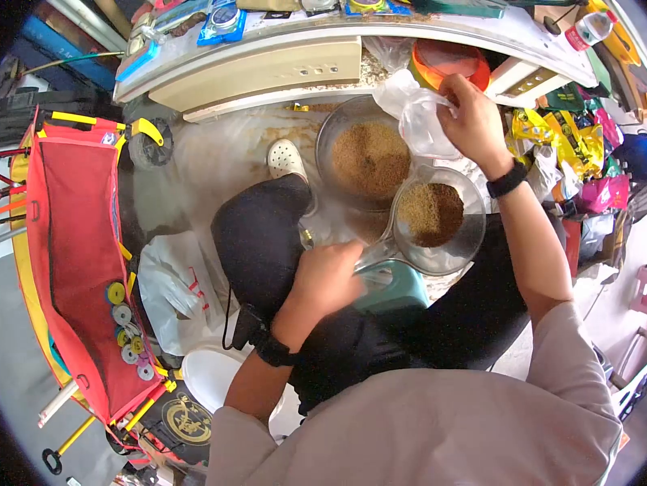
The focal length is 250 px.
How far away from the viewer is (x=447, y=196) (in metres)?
0.39

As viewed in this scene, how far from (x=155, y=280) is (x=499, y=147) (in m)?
0.94

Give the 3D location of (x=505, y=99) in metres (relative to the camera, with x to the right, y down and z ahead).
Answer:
(0.621, -0.494, 0.569)

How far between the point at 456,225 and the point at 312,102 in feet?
1.99

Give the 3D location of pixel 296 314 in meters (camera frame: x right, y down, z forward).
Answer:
(-0.035, 0.093, 0.315)

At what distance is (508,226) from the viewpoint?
0.27 m

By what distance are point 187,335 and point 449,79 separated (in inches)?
38.17

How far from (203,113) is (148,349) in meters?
0.85

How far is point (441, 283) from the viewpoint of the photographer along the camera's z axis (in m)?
0.81

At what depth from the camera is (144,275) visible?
683 millimetres

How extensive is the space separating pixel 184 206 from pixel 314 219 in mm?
516

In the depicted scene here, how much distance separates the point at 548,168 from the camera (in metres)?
0.56

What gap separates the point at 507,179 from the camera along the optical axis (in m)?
0.24

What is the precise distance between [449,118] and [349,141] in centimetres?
51.6

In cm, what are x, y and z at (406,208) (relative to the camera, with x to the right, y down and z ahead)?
(14.7, -6.1, 42.2)

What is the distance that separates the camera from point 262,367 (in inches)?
11.70

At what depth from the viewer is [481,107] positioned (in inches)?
8.47

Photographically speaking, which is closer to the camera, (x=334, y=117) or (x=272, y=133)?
(x=334, y=117)

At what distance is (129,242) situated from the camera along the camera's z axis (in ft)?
2.92
